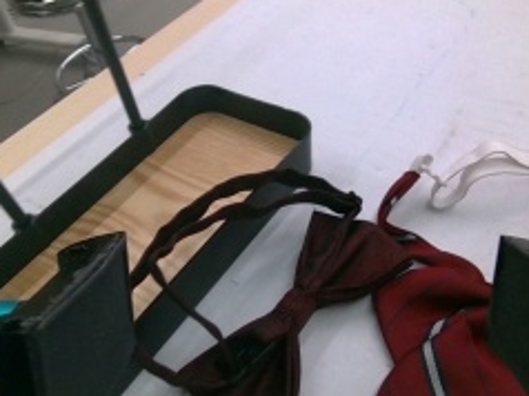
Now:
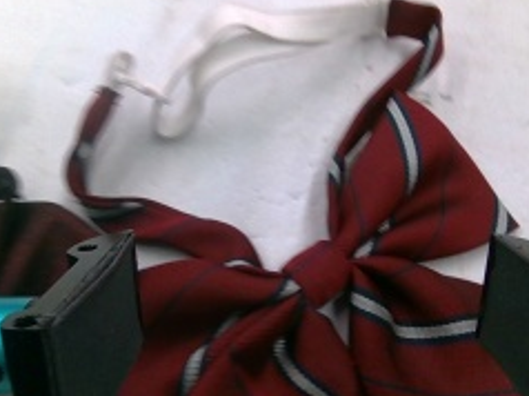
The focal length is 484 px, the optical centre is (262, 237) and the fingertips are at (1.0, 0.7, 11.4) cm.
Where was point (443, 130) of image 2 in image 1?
out of view
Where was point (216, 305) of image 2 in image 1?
[458, 295]
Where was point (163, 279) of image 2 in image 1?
[428, 273]
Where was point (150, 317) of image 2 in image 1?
[413, 294]
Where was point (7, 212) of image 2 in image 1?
[350, 220]
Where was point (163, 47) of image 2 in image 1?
[442, 159]
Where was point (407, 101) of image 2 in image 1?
out of view
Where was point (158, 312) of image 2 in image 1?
[419, 293]
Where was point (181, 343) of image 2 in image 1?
[431, 313]
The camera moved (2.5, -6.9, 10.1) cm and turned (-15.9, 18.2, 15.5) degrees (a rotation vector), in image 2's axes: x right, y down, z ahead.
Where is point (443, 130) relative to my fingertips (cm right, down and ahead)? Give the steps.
In image 1: out of view, so can't triangulate
Estimated depth ~ 14.9 cm
Right of the camera = (x - centre x) * depth / focal length = (443 - 262) * 14.9 / 484 = 5.6 cm
Down from the camera = (y - centre y) * depth / focal length = (130 - 237) * 14.9 / 484 = -3.3 cm
From the fingertips = (right, down, depth) - fingertips = (5.6, -3.3, 14.9) - (1.0, 0.7, 11.4) = (4.6, -4.0, 3.5) cm
Would the fingertips close on that exact spot? no
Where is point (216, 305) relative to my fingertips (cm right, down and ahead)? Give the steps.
In image 1: (458, 295)
Lens distortion: small
Corrected for the turn = (458, 295) rotated by (15.9, -18.2, -15.5) degrees = (287, 129)
Parallax in y = 129 - 305 = -176 px
Pixels from centre = 129 - 237 = -108 px
Depth = (focal length * move down - pixels from centre * move ahead) / parallax = (484 * (-6.9) - (-108) * 10.1) / (-176) = (-3339.6 - (-1090.8)) / (-176) = -2248.8 / (-176) = 12.8 cm
Right of the camera = (x - centre x) * depth / focal length = (216 - 262) * 12.8 / 484 = -1.2 cm
Down from the camera = (y - centre y) * depth / focal length = (305 - 237) * 12.8 / 484 = 1.8 cm
From the fingertips = (right, down, depth) - fingertips = (-1.2, 1.8, 12.8) - (1.0, 0.7, 11.4) = (-2.2, 1.1, 1.4) cm
Would the fingertips close on that exact spot? maybe
